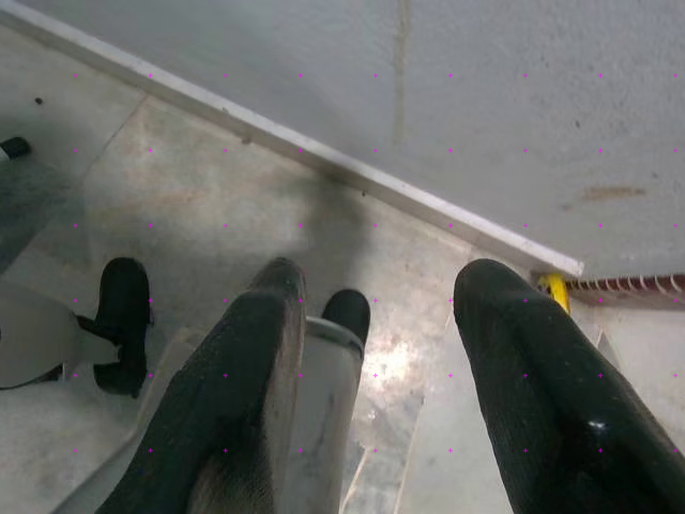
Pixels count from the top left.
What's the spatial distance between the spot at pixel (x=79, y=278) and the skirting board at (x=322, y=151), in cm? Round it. My estimate is 42 cm.
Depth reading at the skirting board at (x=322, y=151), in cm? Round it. About 54 cm from the camera.
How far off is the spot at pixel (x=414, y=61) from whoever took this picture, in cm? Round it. It's roughly 27 cm from the lens.
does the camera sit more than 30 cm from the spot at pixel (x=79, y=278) Yes.
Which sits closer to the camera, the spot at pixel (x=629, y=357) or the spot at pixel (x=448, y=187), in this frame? The spot at pixel (x=448, y=187) is in front.
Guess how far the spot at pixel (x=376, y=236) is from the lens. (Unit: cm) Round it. The depth is 62 cm.
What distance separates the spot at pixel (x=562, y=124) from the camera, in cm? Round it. Roughly 26 cm from the viewpoint.
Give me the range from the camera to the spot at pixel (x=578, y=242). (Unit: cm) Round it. I'd say 44 cm.
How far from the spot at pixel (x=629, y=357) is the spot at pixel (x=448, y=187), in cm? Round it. I get 36 cm.
